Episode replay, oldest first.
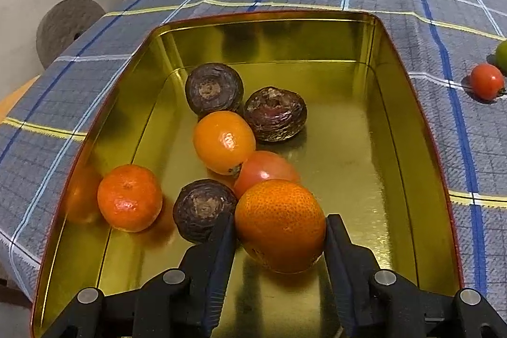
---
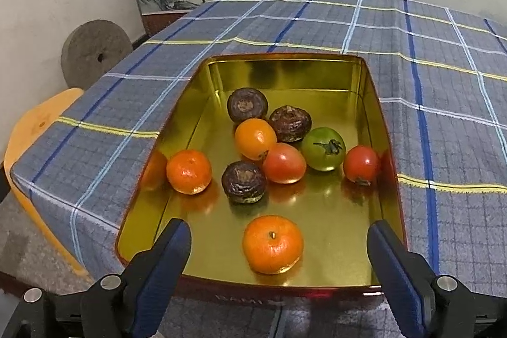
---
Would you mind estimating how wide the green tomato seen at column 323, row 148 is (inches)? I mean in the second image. 1.4 inches.
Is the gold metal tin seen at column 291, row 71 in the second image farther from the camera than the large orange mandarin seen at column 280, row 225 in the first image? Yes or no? Yes.
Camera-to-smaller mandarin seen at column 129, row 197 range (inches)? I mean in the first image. 5.3 inches.
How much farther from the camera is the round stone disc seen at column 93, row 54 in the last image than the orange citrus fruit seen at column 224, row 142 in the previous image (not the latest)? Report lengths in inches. 44.7 inches.
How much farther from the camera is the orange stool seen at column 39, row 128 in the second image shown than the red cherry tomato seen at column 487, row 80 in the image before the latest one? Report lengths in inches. 15.9 inches.
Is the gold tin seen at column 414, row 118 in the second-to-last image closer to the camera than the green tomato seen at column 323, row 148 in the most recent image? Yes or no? Yes.
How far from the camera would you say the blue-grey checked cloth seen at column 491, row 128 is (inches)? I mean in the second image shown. 10.6 inches.
